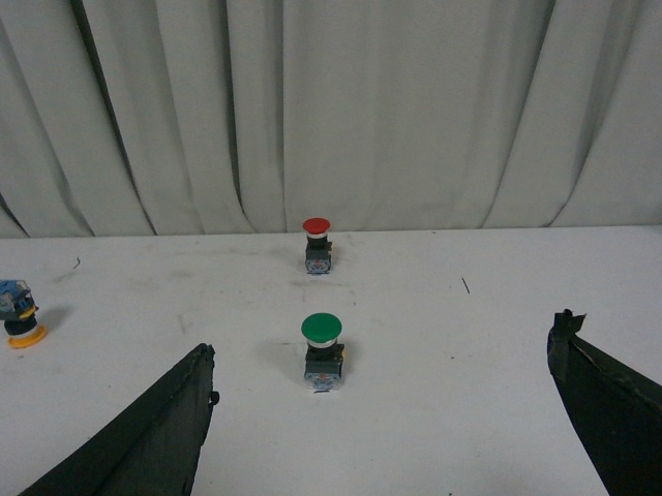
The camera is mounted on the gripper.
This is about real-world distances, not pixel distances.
Operator: Report the point-to-point distance between the point at (377, 279) and the point at (645, 26). No need to be exact. Tell me briefly.
Robot: Around 46 cm.
Operator: The point at (377, 279) — depth? No need to be exact. Answer in a sentence.
Robot: Its depth is about 58 cm.
Operator: camera to the point at (70, 382) longer than camera to the point at (76, 90)? True or false?
Robot: false
Operator: Give me the depth of the point at (78, 382). No need to be exact. Answer in a sentence.
Robot: That's 43 cm.
Operator: Camera-to-point at (411, 281) range? No need to be exact. Tell me briefly.
Robot: Roughly 57 cm from the viewpoint.
